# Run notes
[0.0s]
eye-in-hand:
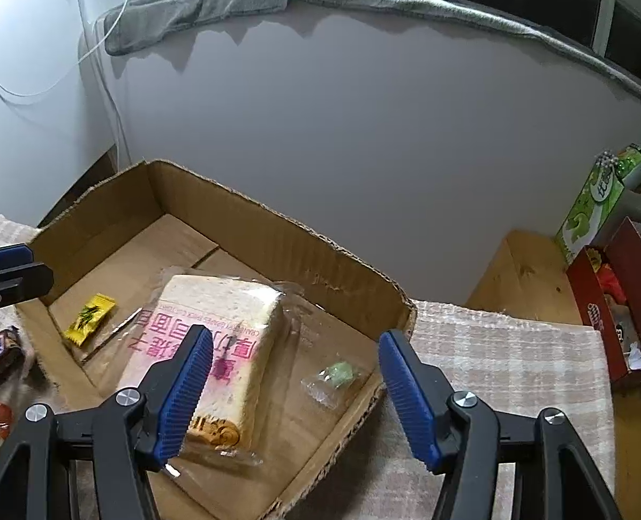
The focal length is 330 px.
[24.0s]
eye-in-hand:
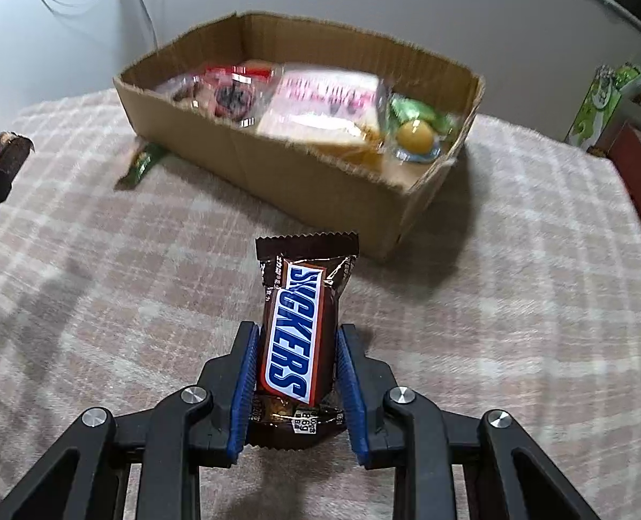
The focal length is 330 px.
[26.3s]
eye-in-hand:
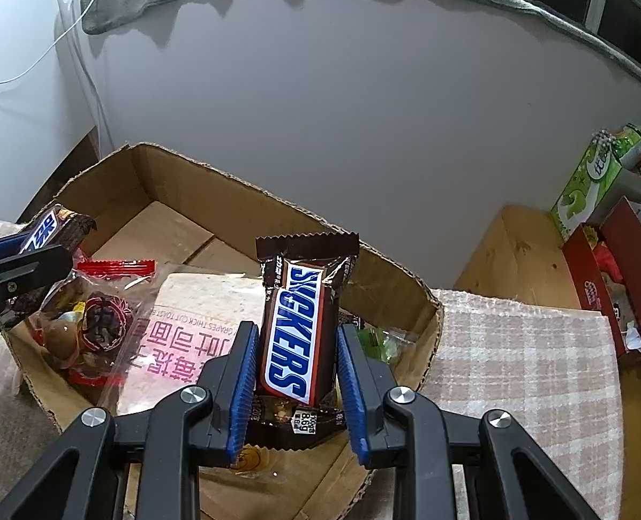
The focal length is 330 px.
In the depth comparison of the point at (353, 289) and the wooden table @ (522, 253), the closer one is the point at (353, 289).
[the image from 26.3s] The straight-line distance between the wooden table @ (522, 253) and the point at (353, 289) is 56.2 cm.
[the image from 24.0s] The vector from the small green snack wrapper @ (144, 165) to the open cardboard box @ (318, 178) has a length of 15.8 cm.
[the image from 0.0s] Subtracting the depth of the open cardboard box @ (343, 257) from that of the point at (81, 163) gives 36.7 cm.
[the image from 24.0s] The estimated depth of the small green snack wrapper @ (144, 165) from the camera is 22.6 cm.
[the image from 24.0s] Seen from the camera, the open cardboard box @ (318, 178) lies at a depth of 15.5 cm.
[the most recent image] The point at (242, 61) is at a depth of 48.3 cm.
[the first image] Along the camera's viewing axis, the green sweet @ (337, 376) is 20.0 cm out.
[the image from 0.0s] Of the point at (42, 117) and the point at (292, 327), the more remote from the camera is the point at (42, 117).
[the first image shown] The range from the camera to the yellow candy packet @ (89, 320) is 20.0 cm.
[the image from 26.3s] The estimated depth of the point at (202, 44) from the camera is 45.7 cm.
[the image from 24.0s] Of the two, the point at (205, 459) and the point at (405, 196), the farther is the point at (405, 196).
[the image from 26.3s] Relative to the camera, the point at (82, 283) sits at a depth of 16.6 cm.
